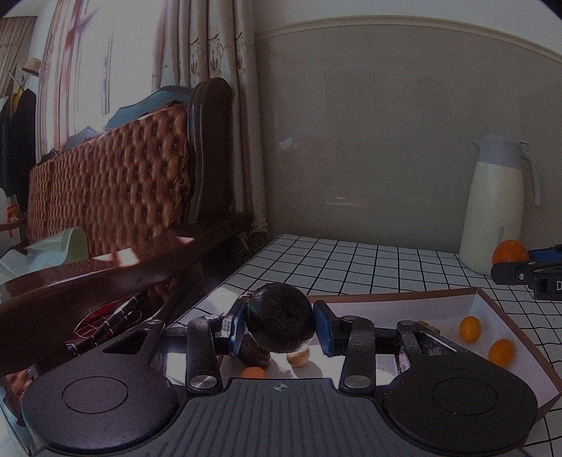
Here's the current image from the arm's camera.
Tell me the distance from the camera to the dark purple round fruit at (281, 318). 130 mm
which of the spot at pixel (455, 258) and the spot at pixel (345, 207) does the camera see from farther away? the spot at pixel (345, 207)
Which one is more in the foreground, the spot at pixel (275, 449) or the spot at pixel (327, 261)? the spot at pixel (275, 449)
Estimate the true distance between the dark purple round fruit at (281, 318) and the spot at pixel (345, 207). 524 mm
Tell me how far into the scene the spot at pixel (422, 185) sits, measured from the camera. 524 mm
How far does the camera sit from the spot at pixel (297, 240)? 621 mm
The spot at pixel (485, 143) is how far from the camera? 354 mm
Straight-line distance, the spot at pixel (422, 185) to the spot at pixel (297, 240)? 322 mm
